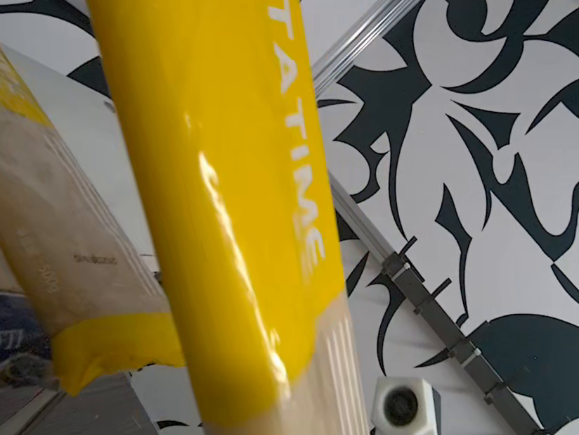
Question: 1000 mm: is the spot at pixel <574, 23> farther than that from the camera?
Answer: No.

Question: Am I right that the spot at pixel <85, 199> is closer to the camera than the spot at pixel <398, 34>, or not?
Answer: Yes.

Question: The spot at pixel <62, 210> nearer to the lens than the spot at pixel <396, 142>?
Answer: Yes.

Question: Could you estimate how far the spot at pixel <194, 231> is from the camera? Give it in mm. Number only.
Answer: 98

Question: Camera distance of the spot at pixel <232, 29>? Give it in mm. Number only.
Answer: 104

